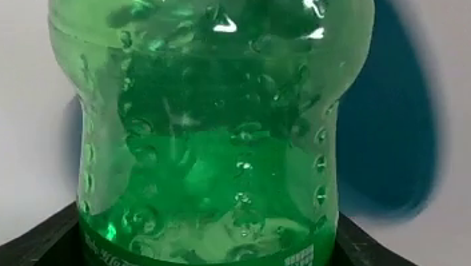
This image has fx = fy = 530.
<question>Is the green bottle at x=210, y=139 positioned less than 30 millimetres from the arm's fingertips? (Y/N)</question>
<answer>N</answer>
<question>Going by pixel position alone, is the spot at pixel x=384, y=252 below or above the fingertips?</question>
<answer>below</answer>
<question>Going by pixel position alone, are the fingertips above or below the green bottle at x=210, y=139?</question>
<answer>below</answer>
